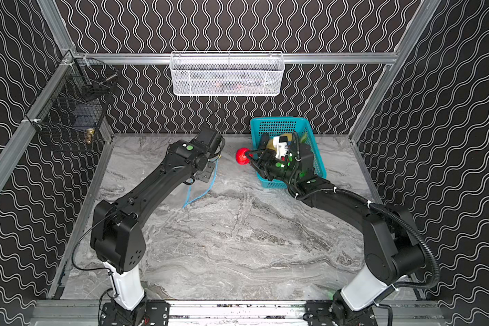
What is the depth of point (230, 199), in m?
1.016
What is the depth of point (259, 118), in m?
1.167
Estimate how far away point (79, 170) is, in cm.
102.3
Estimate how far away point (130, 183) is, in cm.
106.1
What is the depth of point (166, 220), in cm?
95.8
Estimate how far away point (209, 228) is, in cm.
94.0
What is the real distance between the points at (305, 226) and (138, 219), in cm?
67.3
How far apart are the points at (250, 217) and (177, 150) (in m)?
0.486
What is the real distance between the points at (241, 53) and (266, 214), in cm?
61.3
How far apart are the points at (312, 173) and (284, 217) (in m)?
0.305
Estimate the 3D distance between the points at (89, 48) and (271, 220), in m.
0.920
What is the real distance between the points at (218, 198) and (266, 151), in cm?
31.3
